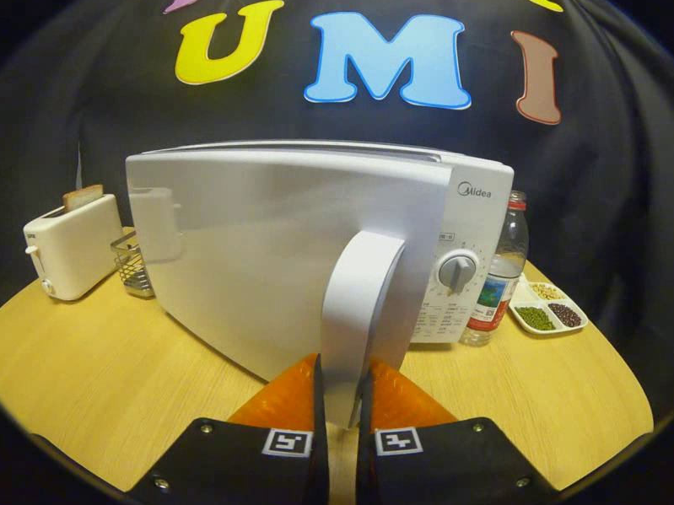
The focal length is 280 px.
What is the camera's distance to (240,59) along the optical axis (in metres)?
0.46

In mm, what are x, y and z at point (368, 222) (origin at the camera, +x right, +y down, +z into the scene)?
(12, -14, 108)

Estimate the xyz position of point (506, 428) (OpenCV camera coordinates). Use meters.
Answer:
(0.168, 0.205, 0.180)

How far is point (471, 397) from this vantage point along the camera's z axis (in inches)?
9.05

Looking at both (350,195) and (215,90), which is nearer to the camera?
(350,195)

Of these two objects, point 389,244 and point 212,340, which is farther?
point 212,340

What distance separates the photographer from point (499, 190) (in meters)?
0.20

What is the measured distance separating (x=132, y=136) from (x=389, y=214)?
0.83m

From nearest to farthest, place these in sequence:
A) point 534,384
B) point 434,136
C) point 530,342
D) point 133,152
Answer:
point 534,384
point 530,342
point 434,136
point 133,152

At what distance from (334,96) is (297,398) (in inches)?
23.22

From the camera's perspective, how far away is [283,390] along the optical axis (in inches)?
3.92

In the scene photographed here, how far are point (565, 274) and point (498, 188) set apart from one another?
60.7 cm

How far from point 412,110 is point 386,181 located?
497 millimetres

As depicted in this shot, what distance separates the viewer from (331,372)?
11.6 centimetres

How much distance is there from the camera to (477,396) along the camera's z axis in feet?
0.75

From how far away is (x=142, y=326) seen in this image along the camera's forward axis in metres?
0.30

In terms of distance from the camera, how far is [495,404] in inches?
8.47

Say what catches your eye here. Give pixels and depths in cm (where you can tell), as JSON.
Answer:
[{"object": "water bottle", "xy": [500, 281]}, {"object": "microwave", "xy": [471, 221], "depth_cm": 21.8}, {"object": "wooden tabletop", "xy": [108, 382]}, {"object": "wire basket", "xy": [132, 267]}, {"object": "toaster", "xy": [71, 255]}, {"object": "door", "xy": [268, 255]}]
